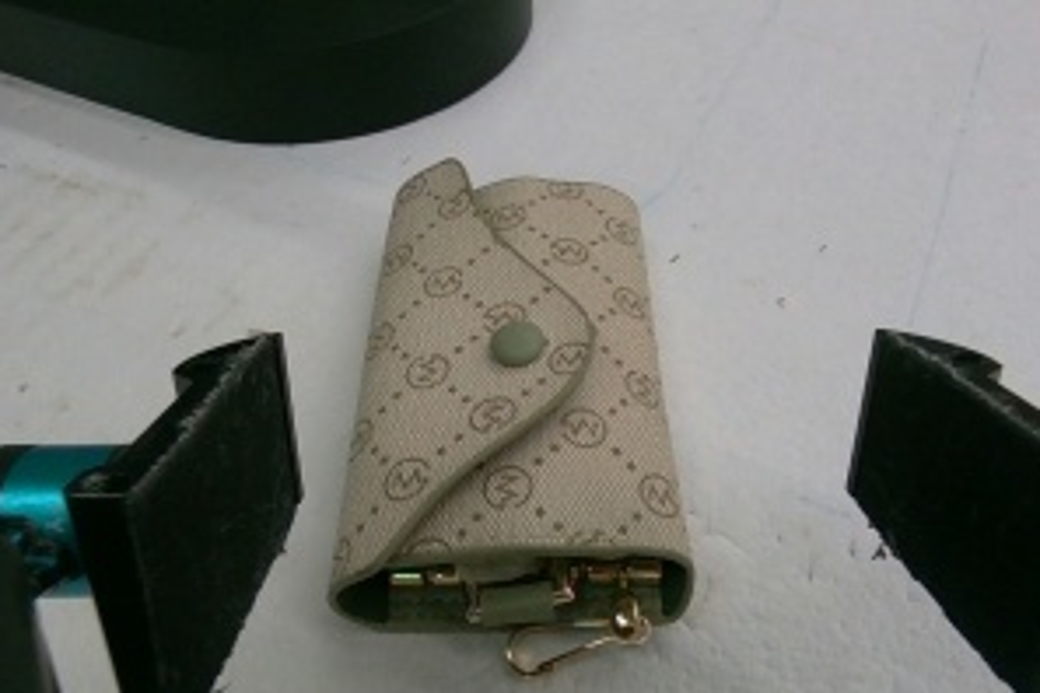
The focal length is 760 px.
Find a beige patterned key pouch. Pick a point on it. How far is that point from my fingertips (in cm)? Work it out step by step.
Where the fingertips would meet: pixel (573, 463), depth ≈ 11.2 cm
Beige patterned key pouch: pixel (516, 421), depth ≈ 13.0 cm
Forward = object depth − fingertip depth = 13.0 − 11.2 = 1.8 cm
Right of the fingertips ≈ -0.8 cm
Down from the fingertips ≈ -0.6 cm
Distance = √(forward² + right² + down²) = √(1.8² + (-0.8)² + (-0.6)²) = 2.1 cm
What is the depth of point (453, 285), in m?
0.154
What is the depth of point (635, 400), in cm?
14.5
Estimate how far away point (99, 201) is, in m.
0.223
